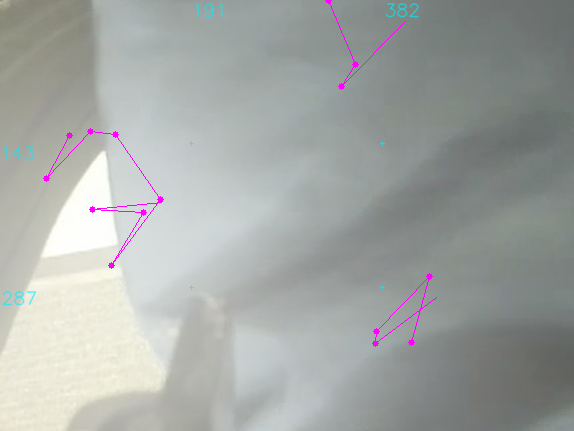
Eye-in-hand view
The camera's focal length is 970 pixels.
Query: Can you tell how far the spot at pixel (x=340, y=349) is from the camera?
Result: Roughly 21.0 cm.
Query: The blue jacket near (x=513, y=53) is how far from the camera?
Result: Roughly 19.7 cm.
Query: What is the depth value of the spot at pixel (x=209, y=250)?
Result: Roughly 21.0 cm.
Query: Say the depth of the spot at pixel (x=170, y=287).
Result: Roughly 21.5 cm.
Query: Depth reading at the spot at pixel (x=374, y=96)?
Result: Roughly 20.1 cm.
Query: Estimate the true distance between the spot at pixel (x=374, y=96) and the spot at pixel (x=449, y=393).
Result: Roughly 6.6 cm.
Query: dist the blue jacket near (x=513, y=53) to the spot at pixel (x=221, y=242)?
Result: Roughly 7.3 cm.
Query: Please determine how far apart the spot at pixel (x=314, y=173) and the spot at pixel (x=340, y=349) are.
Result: Roughly 3.8 cm.
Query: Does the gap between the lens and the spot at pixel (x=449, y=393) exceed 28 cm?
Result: No.
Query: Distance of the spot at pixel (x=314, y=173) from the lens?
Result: Roughly 20.4 cm.
